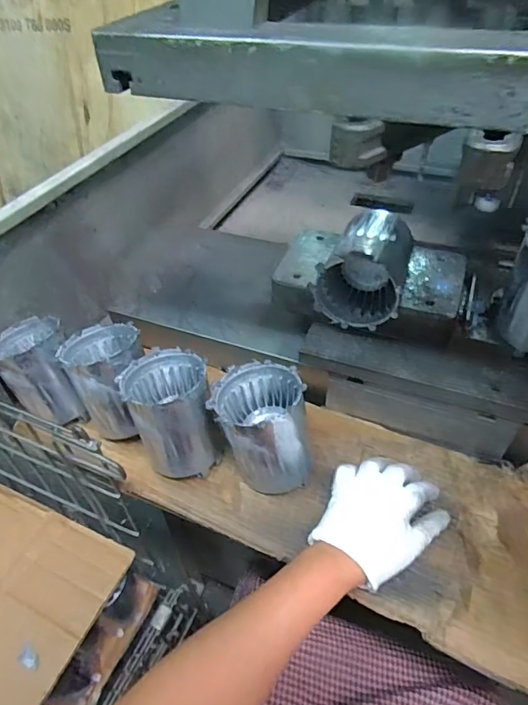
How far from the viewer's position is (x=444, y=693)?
545 mm

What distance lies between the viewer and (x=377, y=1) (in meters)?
0.548

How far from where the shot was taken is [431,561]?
1.527 ft

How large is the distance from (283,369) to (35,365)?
291 mm

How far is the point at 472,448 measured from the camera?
562 millimetres

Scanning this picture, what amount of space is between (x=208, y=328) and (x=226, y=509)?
9.99 inches

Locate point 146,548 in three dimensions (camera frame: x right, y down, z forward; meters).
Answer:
(-0.318, 0.530, 1.250)

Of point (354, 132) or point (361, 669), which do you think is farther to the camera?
point (361, 669)

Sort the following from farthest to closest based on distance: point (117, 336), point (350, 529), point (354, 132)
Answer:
point (117, 336) > point (350, 529) > point (354, 132)

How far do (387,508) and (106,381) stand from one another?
0.327 metres

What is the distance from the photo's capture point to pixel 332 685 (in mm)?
527

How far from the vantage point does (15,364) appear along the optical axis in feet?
1.750

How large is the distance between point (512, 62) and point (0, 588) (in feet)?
2.442

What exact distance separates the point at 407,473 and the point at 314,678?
262 mm

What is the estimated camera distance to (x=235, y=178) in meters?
1.055

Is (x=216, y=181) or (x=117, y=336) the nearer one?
(x=117, y=336)

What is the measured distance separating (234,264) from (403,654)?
0.582 meters

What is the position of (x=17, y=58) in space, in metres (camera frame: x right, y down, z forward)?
(-0.764, -0.909, 1.445)

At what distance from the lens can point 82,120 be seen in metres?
1.469

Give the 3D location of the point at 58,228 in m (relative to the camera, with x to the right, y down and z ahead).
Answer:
(-0.276, -0.166, 0.625)

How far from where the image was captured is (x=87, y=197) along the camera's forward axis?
2.168 ft

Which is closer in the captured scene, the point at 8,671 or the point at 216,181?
the point at 8,671

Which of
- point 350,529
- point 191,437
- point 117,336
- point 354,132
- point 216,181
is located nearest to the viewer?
point 354,132
